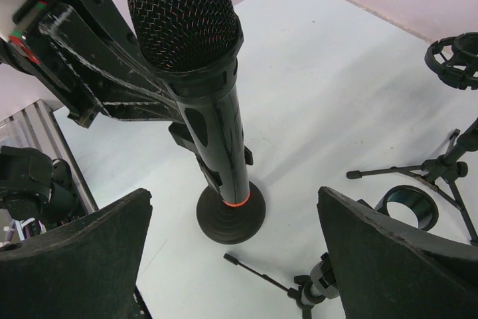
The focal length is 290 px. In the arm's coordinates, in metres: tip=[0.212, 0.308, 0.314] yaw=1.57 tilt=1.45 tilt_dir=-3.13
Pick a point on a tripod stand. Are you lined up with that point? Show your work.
Tripod stand: at (463, 70)
Going straight down, the gripper lands at: (268, 286)
Gap right in the image ≈ 0.240 m
Gap up in the image ≈ 0.188 m
Image right, in the arm's axes = (cos(yaw), sin(yaw)) = (cos(1.57), sin(1.57)) = (0.001, 1.000)
Image up, in the arm's axes = (-sin(yaw), cos(yaw)) = (-1.000, 0.001)
Move = gap right × image right + gap up × image up = 0.240 × (0.001, 1.000) + 0.188 × (-1.000, 0.001) = (-0.188, 0.240) m
New position = tip + move = (0.212, 0.308) + (-0.188, 0.240) = (0.024, 0.548) m
Length of the move = √((-0.188)² + 0.240²) = 0.305 m
Lined up (within 0.02 m)? 0.305 ≥ 0.02, so no
